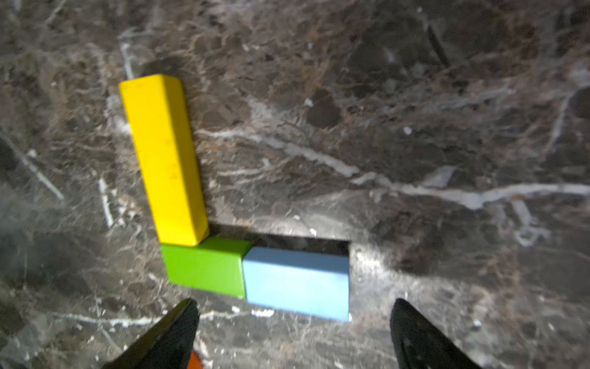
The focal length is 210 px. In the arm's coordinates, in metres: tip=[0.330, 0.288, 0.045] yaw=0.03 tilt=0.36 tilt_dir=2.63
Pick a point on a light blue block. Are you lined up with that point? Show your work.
Light blue block: at (293, 281)
Spot straight below the gripper: (303, 281)
Offset right in the image ≈ -0.005 m
Offset up in the image ≈ -0.001 m
Image right, in the arm's axes = (cos(yaw), sin(yaw)) = (cos(0.03), sin(0.03)) = (1.000, 0.030)
Image up, in the arm's axes = (-sin(yaw), cos(yaw)) = (-0.030, 1.000)
Move = offset right × image right + offset up × image up = -0.005 × (1.000, 0.030) + (-0.001) × (-0.030, 1.000) = (-0.005, -0.001) m
Goal = tip + move = (0.330, 0.288) + (-0.005, -0.001) = (0.325, 0.287) m
Length of the move = √((-0.005)² + (-0.001)²) = 0.005 m
Lined up (within 0.02 m)? 0.005 < 0.02, so yes
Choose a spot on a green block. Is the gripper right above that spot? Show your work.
Green block: at (203, 267)
Spot straight below the gripper: (303, 281)
Offset right in the image ≈ -0.063 m
Offset up in the image ≈ -0.005 m (as if seen from straight overhead; perspective puts the point's pixel above the landing spot)
Image right, in the arm's axes = (cos(yaw), sin(yaw)) = (cos(0.03), sin(0.03)) = (1.000, 0.030)
Image up, in the arm's axes = (-sin(yaw), cos(yaw)) = (-0.030, 1.000)
Move = offset right × image right + offset up × image up = -0.063 × (1.000, 0.030) + (-0.005) × (-0.030, 1.000) = (-0.063, -0.007) m
Goal = tip + move = (0.330, 0.288) + (-0.063, -0.007) = (0.267, 0.281) m
Length of the move = √((-0.063)² + (-0.007)²) = 0.063 m
Lined up (within 0.02 m)? 0.063 ≥ 0.02, so no
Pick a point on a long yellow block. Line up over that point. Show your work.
Long yellow block: at (154, 101)
Spot straight below the gripper: (303, 281)
Offset right in the image ≈ -0.079 m
Offset up in the image ≈ 0.085 m
Image right, in the arm's axes = (cos(yaw), sin(yaw)) = (cos(0.03), sin(0.03)) = (1.000, 0.030)
Image up, in the arm's axes = (-sin(yaw), cos(yaw)) = (-0.030, 1.000)
Move = offset right × image right + offset up × image up = -0.079 × (1.000, 0.030) + 0.085 × (-0.030, 1.000) = (-0.082, 0.083) m
Goal = tip + move = (0.330, 0.288) + (-0.082, 0.083) = (0.248, 0.371) m
Length of the move = √((-0.082)² + 0.083²) = 0.117 m
Lined up to begin with (within 0.02 m)? 0.117 ≥ 0.02, so no
